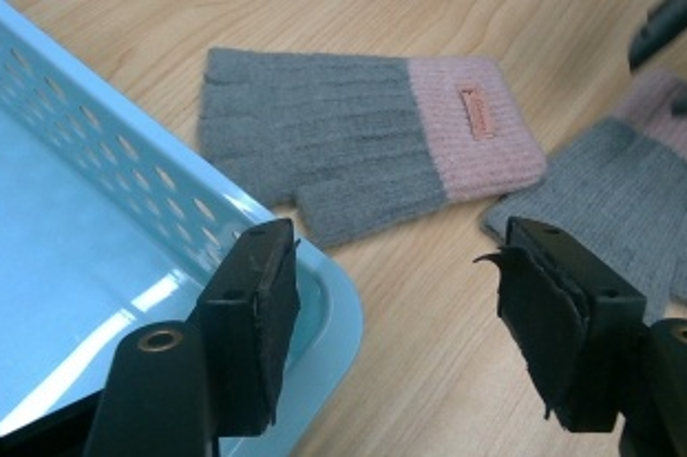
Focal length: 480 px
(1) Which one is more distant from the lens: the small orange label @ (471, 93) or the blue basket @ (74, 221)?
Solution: small orange label
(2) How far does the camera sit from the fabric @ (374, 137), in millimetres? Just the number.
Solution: 222
